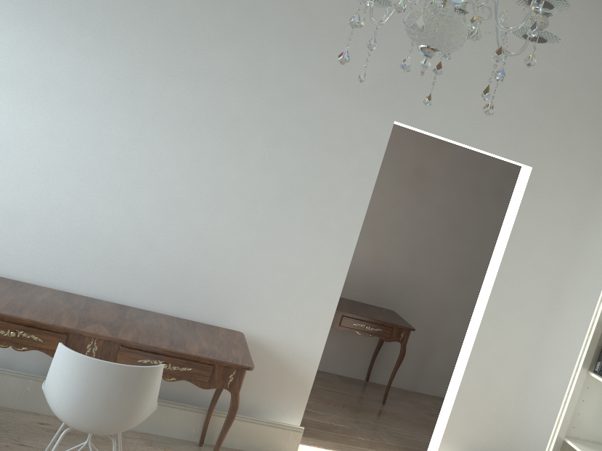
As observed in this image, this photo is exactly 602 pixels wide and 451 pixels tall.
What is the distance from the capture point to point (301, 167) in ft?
11.5

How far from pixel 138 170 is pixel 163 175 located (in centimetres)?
13

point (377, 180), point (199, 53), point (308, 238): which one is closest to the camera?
point (199, 53)

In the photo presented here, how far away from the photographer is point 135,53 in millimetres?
3274

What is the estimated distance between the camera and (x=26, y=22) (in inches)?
125

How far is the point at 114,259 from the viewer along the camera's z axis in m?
3.40

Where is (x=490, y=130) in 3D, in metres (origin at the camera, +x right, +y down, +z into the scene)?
(1.09, -0.55, 3.69)

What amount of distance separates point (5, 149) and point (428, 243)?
11.2 feet

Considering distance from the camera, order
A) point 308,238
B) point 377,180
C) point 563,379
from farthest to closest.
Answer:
point 377,180 → point 563,379 → point 308,238

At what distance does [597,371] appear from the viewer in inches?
139

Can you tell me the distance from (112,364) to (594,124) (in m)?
3.03

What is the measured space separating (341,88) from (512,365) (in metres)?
2.00

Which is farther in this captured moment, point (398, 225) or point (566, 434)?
point (398, 225)

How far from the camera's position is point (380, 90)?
3534 millimetres

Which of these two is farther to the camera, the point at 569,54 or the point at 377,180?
the point at 377,180

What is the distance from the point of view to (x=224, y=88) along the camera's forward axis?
3.38 meters

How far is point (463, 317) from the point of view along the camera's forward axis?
18.5 feet

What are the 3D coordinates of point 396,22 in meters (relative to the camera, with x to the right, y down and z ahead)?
(0.52, -1.10, 3.49)

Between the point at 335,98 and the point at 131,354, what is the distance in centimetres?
169

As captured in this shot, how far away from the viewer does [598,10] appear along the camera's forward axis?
3702 mm

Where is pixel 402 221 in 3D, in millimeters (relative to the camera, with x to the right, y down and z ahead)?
(855, -33, 5386)

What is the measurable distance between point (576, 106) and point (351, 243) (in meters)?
1.58

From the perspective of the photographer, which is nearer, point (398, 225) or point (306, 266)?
point (306, 266)
